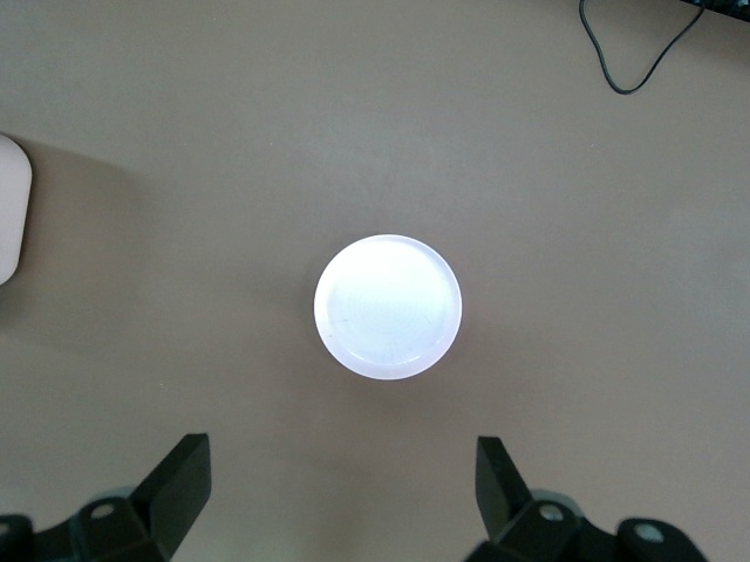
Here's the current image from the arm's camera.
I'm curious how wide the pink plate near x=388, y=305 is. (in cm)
18.7
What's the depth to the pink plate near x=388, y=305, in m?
0.587
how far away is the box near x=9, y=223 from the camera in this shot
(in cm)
55.0
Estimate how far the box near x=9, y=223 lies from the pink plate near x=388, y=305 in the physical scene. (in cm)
47.7
